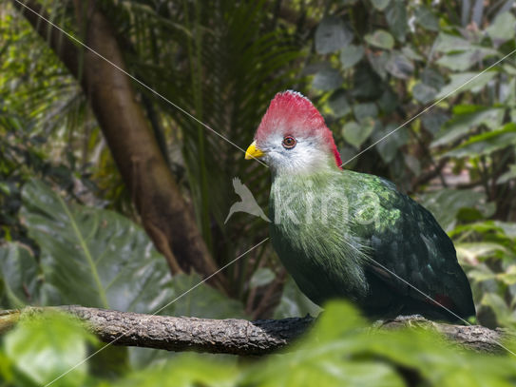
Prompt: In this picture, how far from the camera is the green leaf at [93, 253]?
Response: ~46.2 in

